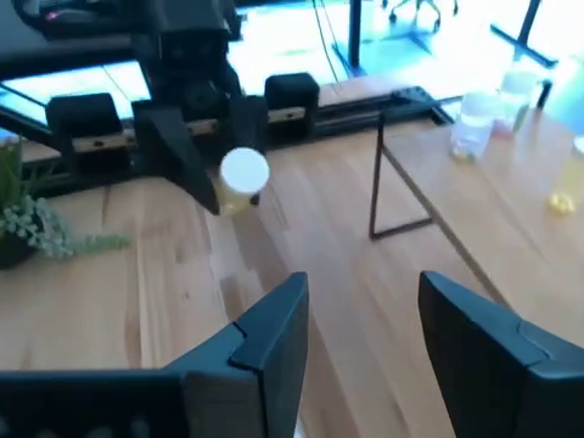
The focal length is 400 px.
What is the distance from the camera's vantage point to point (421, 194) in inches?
13.18

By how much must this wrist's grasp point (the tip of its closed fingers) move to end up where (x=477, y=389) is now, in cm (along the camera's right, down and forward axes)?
(1.2, 1.4, -3.8)

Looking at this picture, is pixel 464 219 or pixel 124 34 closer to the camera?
pixel 464 219

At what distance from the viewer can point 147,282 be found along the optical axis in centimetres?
46.8

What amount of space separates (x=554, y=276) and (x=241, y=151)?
0.772 ft

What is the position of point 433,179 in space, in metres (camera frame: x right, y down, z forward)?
(0.129, -0.036, 0.346)

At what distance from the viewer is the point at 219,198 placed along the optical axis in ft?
0.865

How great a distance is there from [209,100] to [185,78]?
0.026m

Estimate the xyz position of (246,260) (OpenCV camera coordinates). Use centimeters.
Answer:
(-5.3, 5.0, 48.1)

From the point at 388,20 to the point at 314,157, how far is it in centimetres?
320.0

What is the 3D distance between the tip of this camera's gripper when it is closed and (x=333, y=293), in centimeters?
34.0

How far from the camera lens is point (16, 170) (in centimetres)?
47.6

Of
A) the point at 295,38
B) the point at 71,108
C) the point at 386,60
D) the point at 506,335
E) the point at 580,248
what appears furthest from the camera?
the point at 295,38

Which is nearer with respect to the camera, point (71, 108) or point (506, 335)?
point (506, 335)

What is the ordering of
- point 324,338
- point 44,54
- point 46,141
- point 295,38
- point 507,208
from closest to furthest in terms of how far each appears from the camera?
point 507,208 < point 324,338 < point 46,141 < point 44,54 < point 295,38

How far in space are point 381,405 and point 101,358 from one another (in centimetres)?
27.6

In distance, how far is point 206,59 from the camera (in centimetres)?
28.5

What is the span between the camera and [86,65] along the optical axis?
2.706 feet

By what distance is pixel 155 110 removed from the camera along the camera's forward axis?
26.4 cm

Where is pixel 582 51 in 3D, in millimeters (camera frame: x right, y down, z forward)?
(2172, -1257, 2706)

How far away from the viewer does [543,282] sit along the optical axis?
26.0 centimetres

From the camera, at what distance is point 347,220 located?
1.695ft

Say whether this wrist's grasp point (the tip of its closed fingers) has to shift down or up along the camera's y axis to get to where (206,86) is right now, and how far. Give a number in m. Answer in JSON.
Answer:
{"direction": "up", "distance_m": 0.112}

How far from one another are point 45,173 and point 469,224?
0.578 meters

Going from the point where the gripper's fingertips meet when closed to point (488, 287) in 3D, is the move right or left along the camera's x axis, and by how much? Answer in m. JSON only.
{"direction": "right", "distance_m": 0.119}

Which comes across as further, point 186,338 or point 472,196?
point 186,338

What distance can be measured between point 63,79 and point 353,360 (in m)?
0.839
